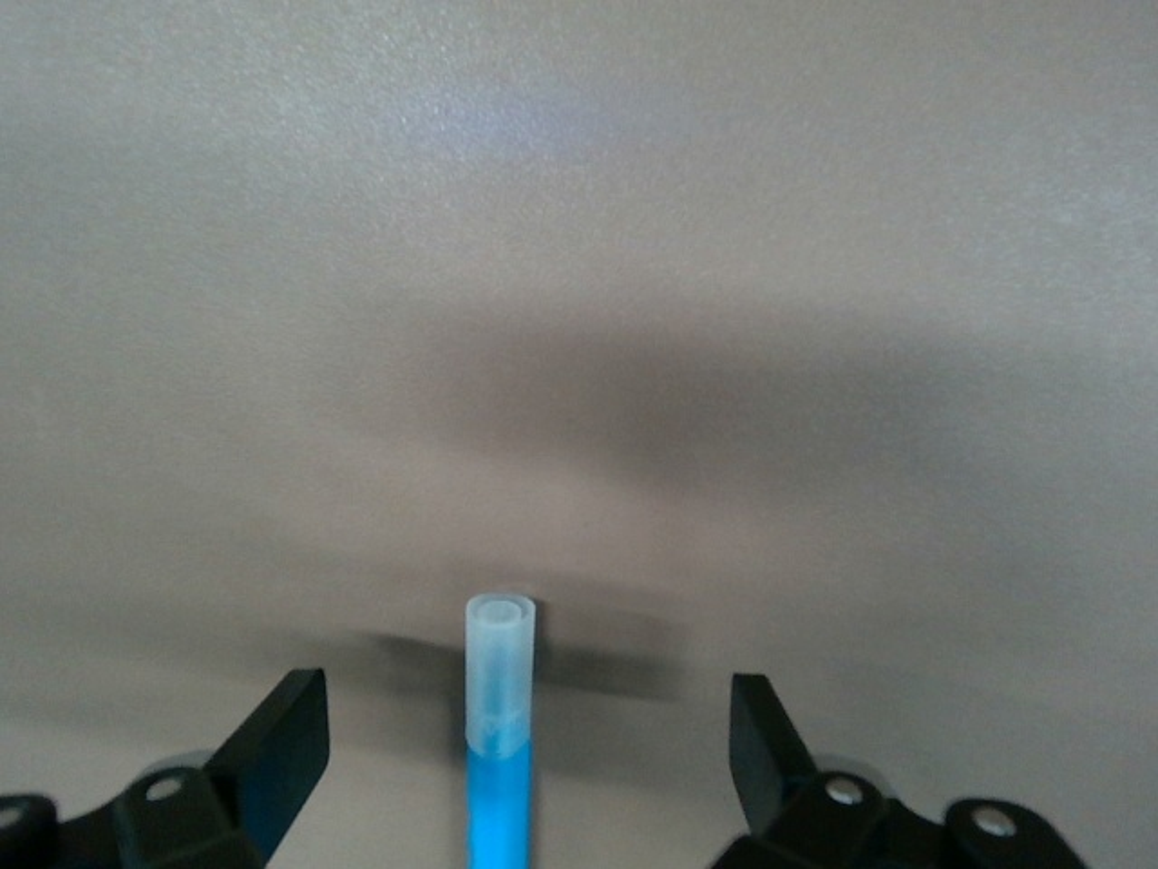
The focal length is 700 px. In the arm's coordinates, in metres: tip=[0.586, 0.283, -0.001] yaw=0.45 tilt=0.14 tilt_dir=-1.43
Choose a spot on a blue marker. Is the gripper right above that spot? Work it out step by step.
Blue marker: pixel (500, 620)
Spot straight below the gripper: (537, 692)
Gap right in the image ≈ -0.007 m
Gap up in the image ≈ 0.020 m
Image right, in the arm's axes = (cos(yaw), sin(yaw)) = (cos(0.45), sin(0.45)) = (0.900, 0.435)
Image up, in the arm's axes = (-sin(yaw), cos(yaw)) = (-0.435, 0.900)
Move = gap right · image right + gap up · image up = -0.007 · (0.900, 0.435) + 0.020 · (-0.435, 0.900) = (-0.015, 0.015) m
New position = tip + move = (0.586, 0.283) + (-0.015, 0.015) = (0.571, 0.298) m
Distance to move = √((-0.015)² + 0.015²) = 0.021 m
Lined up (within 0.02 m)? 0.021 ≥ 0.02, so no
